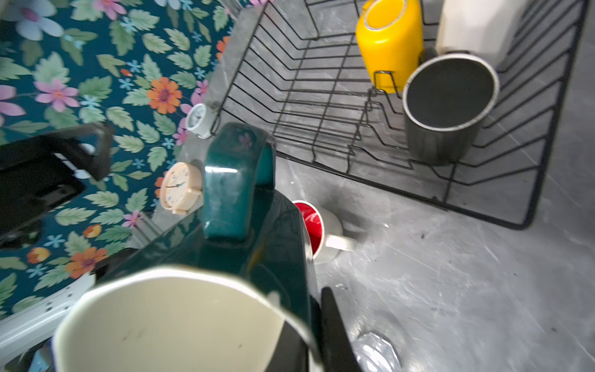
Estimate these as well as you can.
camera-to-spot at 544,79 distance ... 26.5 centimeters
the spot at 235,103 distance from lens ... 58.3 centimeters
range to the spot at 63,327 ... 5.9 centimeters
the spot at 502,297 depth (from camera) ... 23.6 centimeters
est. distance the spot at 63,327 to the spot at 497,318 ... 34.5 centimeters
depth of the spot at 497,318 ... 23.3 centimeters
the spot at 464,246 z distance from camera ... 26.3 centimeters
